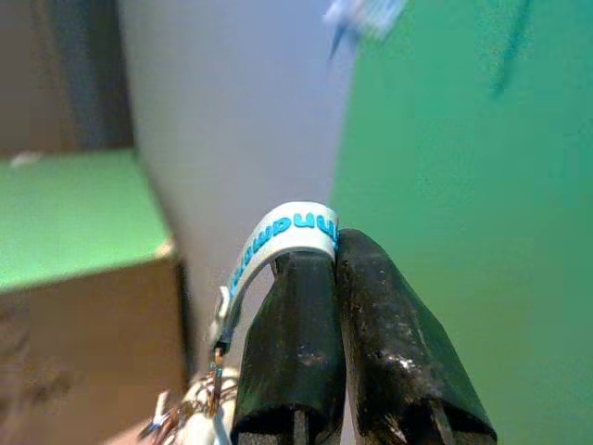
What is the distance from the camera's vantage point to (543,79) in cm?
15.0

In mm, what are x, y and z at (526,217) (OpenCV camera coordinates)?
(104, -2, 166)

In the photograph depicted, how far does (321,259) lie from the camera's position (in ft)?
0.258

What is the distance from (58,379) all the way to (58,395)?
4.4 cm

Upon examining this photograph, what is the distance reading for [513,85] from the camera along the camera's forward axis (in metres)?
0.160

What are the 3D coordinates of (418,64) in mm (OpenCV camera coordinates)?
(65, -83, 195)

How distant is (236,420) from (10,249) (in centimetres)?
61.7

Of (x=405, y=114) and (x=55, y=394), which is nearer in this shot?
(x=405, y=114)

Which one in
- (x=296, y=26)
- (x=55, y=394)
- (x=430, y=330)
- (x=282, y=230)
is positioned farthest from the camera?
(x=55, y=394)

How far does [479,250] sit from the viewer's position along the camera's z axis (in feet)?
0.615

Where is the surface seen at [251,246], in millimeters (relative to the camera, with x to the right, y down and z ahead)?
(-11, 6, 94)

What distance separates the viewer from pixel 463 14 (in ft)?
0.560

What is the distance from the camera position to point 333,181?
0.925ft

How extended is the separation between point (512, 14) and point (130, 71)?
2.777 feet

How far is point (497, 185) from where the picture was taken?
17.5 centimetres

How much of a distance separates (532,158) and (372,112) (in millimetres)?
96

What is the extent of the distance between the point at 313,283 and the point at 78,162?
92.7cm

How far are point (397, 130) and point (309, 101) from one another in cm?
9.6

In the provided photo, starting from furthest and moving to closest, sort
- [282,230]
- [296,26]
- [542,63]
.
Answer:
[296,26] → [542,63] → [282,230]

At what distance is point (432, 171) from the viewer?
0.201 m

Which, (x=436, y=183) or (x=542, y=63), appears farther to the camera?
(x=436, y=183)

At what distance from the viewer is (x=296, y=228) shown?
8.6 cm

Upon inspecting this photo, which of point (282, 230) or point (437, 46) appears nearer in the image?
point (282, 230)
